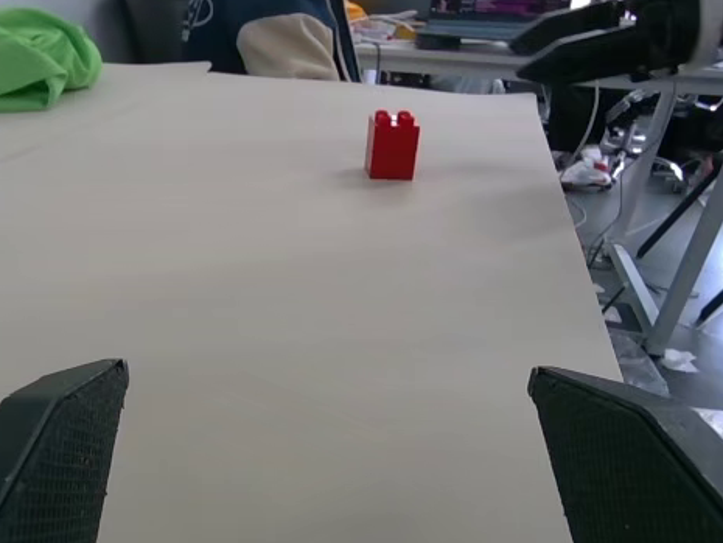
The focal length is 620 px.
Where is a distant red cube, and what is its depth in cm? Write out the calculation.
Position in the image: (394, 143)
Edges: (367, 143), (416, 146)
Size in pixels = √((416 − 367)² + (146 − 143)²) = 49 px
True size ≈ 3.4 cm
Depth = focal length × true size / size in pixels = 620 × 3.4 / 49 = 43.0 cm
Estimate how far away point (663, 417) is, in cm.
7.3
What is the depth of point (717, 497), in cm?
6.2
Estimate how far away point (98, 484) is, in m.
0.087
